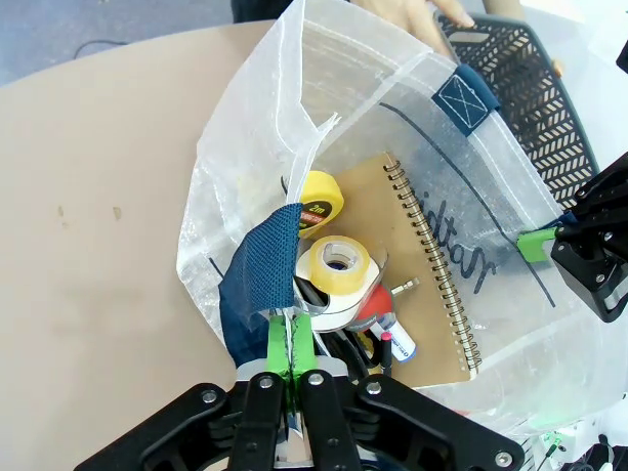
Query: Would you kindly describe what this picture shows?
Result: Black robotic grippers with green tips hold open a translucent bag containing stationery and other small items on a pale table, with a dark basket and a person's hand nearby.
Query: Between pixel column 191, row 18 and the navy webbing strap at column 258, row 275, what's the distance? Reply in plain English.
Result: Between pixel column 191, row 18 and the navy webbing strap at column 258, row 275, the distance is 1.676 m.
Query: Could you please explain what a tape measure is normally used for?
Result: A tape measure is normally used for measuring lengths and distances.
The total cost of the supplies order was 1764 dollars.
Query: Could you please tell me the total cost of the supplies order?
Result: 1764 dollars
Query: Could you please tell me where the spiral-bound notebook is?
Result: The spiral-bound notebook is inside the translucent white bag.
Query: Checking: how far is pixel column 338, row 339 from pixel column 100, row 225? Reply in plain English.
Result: In the real scene, pixel column 338, row 339 and pixel column 100, row 225 are separated by 0.249 m, point to point.
